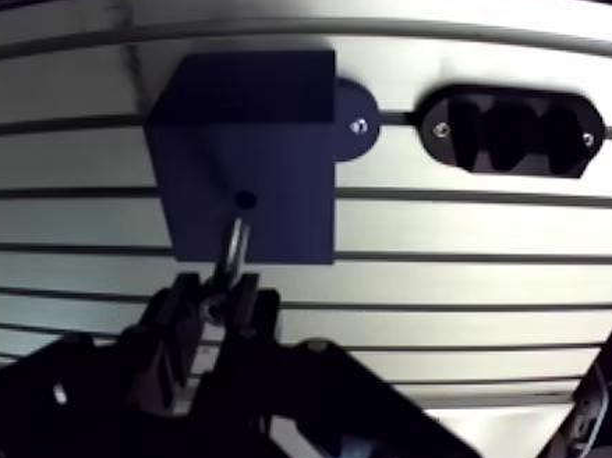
Query: What's the straight distance from the bolt located at x=232, y=251 over to point x=338, y=57 in cm? Round it.
Result: about 11 cm
Query: Depth comparison between point x=516, y=266 and the bolt located at x=232, y=251: which is farther?
Result: point x=516, y=266
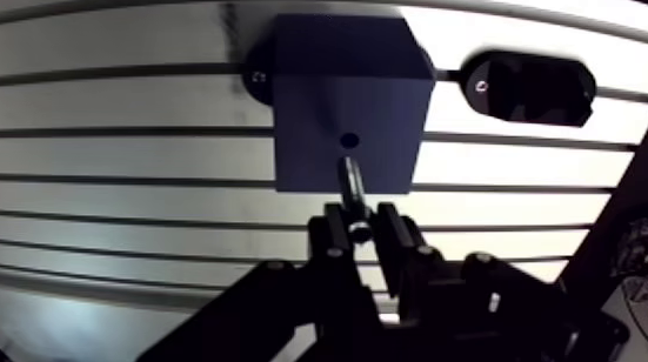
Query: What's the straight distance from the bolt located at x=352, y=183 over to the oval fixture located at x=525, y=89 in cm? Round it.
Result: about 14 cm
Query: Depth comparison between the block located at x=348, y=92 and point x=236, y=118: which is farther?
Result: point x=236, y=118
